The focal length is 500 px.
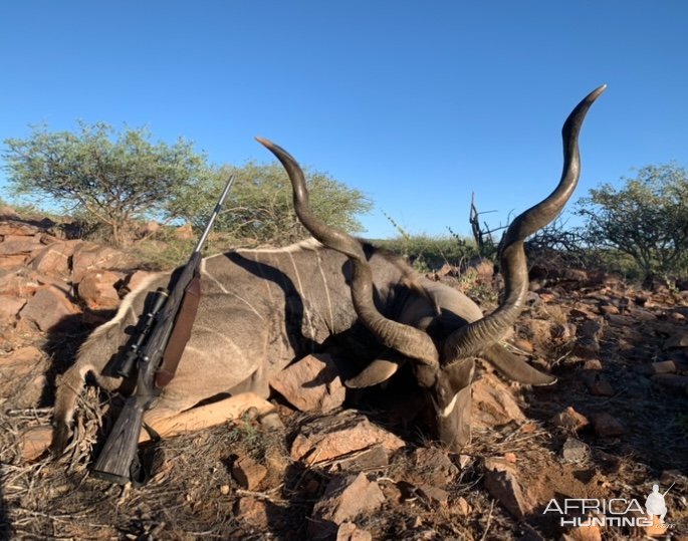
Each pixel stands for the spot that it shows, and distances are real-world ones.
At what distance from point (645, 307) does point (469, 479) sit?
3411 mm

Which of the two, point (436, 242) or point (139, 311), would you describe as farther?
point (436, 242)

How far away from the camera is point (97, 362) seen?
10.9 ft

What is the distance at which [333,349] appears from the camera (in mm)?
3912

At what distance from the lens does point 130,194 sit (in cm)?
875

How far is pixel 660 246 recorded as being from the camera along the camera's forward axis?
9.45 m

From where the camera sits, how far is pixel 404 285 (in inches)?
154

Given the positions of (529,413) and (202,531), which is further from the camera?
(529,413)

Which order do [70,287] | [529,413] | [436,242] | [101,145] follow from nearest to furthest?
[529,413], [70,287], [101,145], [436,242]

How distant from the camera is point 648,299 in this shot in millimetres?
5207

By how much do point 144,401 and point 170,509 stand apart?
2.21 feet

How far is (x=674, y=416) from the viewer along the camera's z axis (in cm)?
323

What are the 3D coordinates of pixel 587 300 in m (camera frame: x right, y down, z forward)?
(2.52, 0.31, 5.14)

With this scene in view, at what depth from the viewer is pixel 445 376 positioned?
2.97 meters

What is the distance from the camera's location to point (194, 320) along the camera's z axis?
3391 mm

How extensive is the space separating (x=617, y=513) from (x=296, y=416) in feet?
6.37

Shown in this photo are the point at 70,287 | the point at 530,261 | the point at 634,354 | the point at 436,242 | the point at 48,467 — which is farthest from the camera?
the point at 436,242

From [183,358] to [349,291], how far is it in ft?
4.40

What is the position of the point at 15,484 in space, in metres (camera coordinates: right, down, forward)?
(-1.78, 1.16, 2.69)

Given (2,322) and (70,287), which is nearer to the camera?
(2,322)

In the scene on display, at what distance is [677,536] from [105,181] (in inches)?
348

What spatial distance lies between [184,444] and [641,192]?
10.3 m

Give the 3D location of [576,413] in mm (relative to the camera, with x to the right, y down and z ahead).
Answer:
(1464, 900, 3129)
